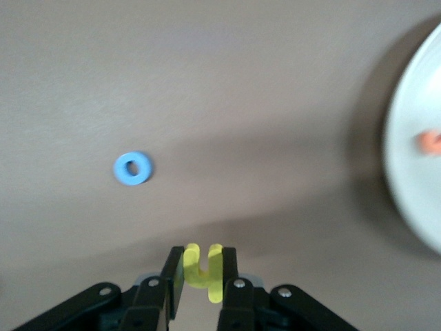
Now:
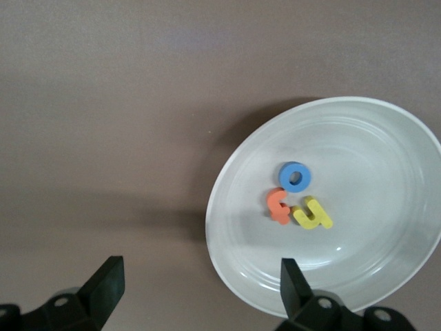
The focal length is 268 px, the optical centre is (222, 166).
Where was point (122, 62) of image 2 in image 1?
[250, 47]
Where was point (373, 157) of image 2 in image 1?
out of view
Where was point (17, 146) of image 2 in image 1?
[168, 167]
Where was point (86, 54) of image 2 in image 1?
[215, 52]
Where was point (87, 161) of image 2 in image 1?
[238, 159]
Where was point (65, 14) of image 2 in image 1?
[189, 22]
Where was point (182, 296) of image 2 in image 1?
[370, 284]
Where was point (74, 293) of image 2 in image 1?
on the gripper
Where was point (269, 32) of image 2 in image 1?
out of view
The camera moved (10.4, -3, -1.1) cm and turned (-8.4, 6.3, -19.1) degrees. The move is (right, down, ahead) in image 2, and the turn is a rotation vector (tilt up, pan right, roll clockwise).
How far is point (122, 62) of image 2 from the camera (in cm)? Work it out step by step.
Match in image 1: (250, 47)
Lens distortion: small
Without the rotation = (250, 47) rotated by (8.4, -6.3, 19.1) degrees = (268, 11)
Parallax in x = 268 - 122 = 146 px
Pixels from centre = 268 - 222 = 46 px
Depth = (focal length × move right - pixels from centre × move ahead) / parallax = (268 × 10.4 - 46 × (-1.1)) / 146 = (2787.2 - (-50.6)) / 146 = 2837.8 / 146 = 19.4 cm
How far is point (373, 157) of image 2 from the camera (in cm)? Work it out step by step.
Match in image 1: out of view, so can't triangulate
Depth by eye ≈ 21.5 cm
